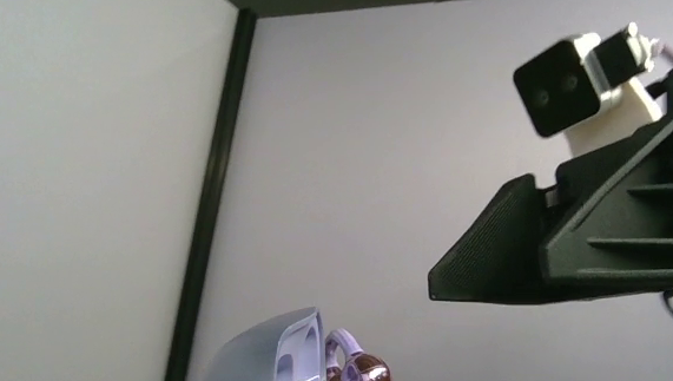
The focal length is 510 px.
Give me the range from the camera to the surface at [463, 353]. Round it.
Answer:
27 inches
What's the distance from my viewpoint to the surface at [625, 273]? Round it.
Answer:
7 inches
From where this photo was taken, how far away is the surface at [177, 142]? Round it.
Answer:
35 inches
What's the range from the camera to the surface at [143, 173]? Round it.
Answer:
33 inches
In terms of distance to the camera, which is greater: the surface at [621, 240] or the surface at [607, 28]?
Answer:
the surface at [607, 28]
